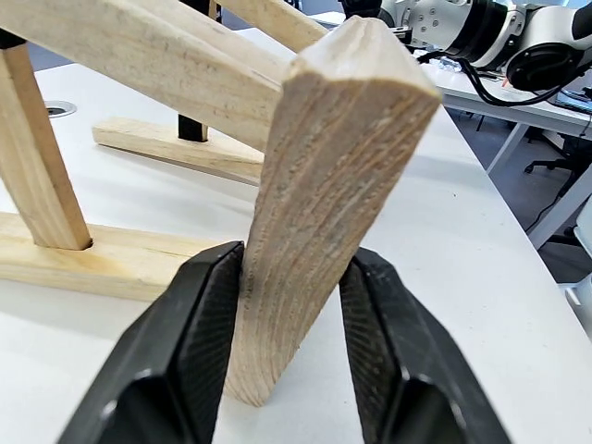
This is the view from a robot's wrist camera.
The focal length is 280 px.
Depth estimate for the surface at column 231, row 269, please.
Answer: 8.4 centimetres
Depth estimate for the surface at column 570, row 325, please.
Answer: 20.7 centimetres
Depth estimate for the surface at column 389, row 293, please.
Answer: 6.7 centimetres
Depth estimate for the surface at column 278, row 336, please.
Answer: 9.6 centimetres
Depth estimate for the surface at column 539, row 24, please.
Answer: 28.1 centimetres
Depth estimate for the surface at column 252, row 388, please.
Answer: 12.0 centimetres
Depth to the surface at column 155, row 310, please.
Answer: 6.1 centimetres
